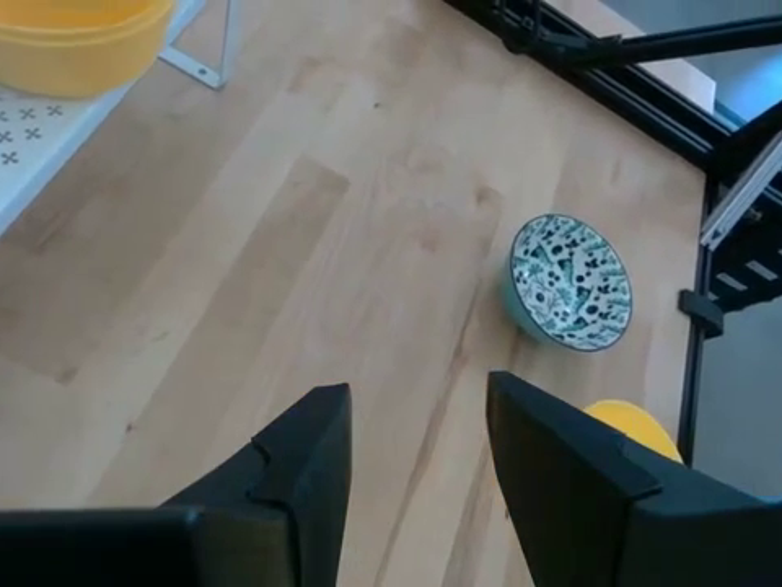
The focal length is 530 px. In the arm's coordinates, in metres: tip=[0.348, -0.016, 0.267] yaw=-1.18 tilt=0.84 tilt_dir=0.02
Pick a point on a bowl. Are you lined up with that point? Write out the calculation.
Bowl: at (566, 279)
Where the gripper would land if lowered vertically: (228, 487)
Gap right in the image ≈ 0.280 m
Gap up in the image ≈ 0.184 m
Image right, in the arm's axes = (cos(yaw), sin(yaw)) = (cos(-1.18), sin(-1.18)) = (0.381, -0.925)
Image up, in the arm's axes = (-sin(yaw), cos(yaw)) = (0.925, 0.381)
Move = gap right · image right + gap up · image up = 0.280 · (0.381, -0.925) + 0.184 · (0.925, 0.381) = (0.277, -0.189) m
Target = tip + move = (0.348, -0.016) + (0.277, -0.189) = (0.625, -0.205) m
Distance to move = √(0.277² + (-0.189)²) = 0.335 m
Lined up (within 0.02 m)? 0.335 ≥ 0.02, so no
